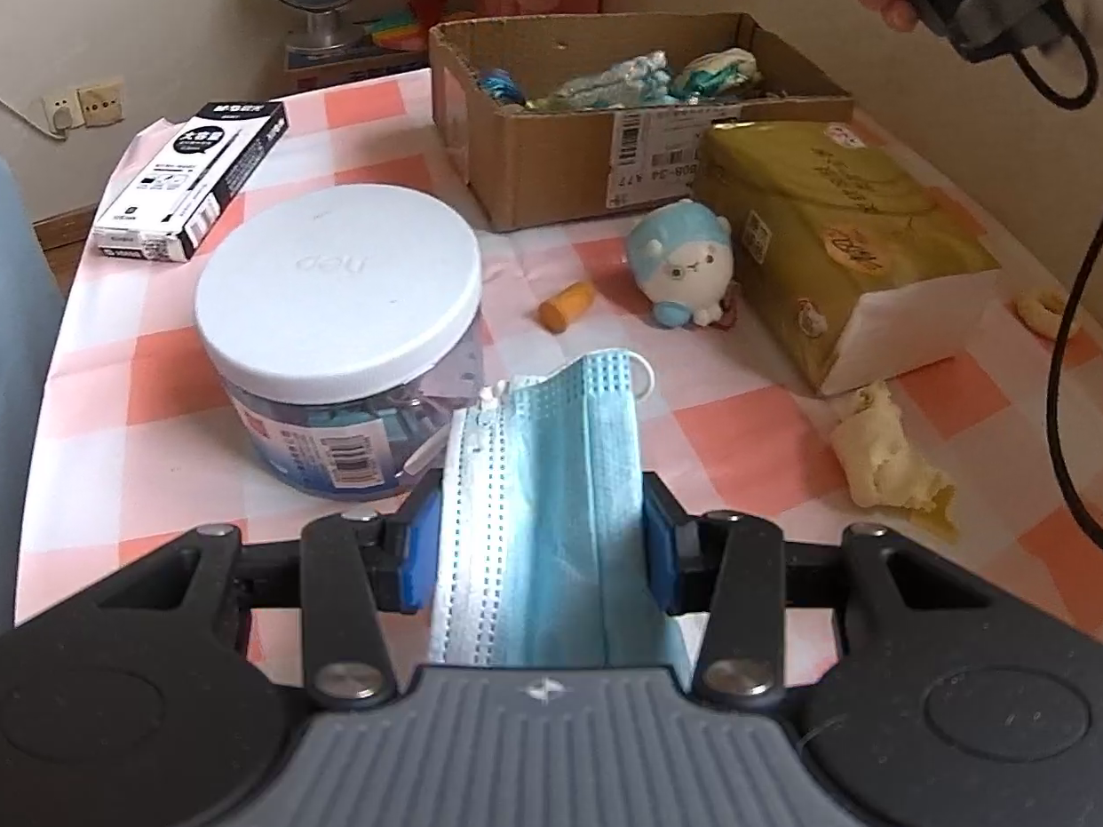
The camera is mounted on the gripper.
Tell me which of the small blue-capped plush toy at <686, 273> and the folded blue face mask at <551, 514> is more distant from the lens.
the small blue-capped plush toy
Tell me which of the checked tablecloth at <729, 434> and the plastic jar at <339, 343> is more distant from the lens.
the checked tablecloth
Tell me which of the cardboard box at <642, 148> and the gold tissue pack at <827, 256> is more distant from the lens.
the cardboard box
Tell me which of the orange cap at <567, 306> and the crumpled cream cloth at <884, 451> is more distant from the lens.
the orange cap
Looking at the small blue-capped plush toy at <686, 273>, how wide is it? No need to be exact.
5 cm
